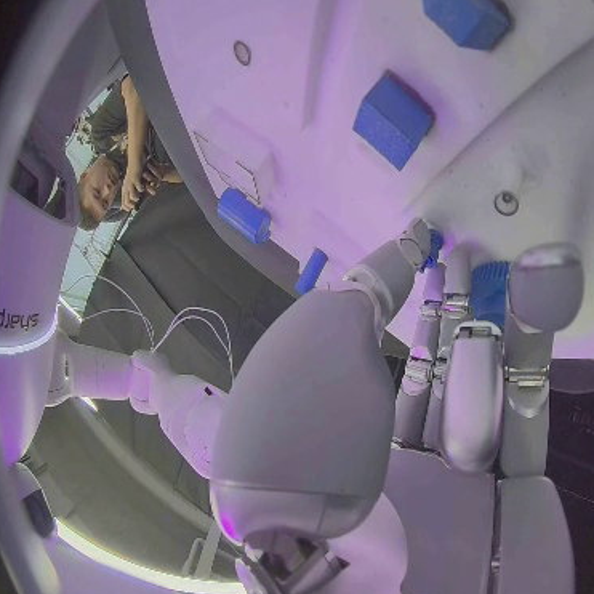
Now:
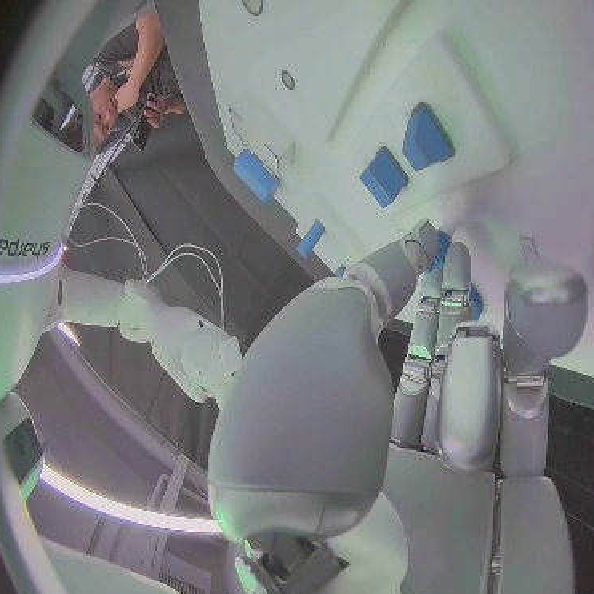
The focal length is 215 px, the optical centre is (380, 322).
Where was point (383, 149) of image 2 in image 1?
[386, 76]
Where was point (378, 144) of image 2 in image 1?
[377, 73]
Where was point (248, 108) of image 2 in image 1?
[214, 124]
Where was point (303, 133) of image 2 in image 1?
[277, 129]
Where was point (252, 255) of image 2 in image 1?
[267, 311]
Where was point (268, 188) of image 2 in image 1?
[257, 224]
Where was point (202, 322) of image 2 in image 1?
[210, 390]
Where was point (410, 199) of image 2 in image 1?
[438, 158]
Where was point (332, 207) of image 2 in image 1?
[331, 224]
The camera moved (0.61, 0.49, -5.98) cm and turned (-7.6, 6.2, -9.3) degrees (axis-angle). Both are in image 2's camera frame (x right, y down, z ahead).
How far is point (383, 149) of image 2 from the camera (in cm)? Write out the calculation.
Same point in image 1: (386, 76)
Lens distortion: too large to triangulate
Estimated depth ≈ 10.6 cm
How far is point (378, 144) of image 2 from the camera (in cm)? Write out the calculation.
Same point in image 1: (377, 73)
Lens distortion: too large to triangulate
Estimated depth ≈ 10.8 cm
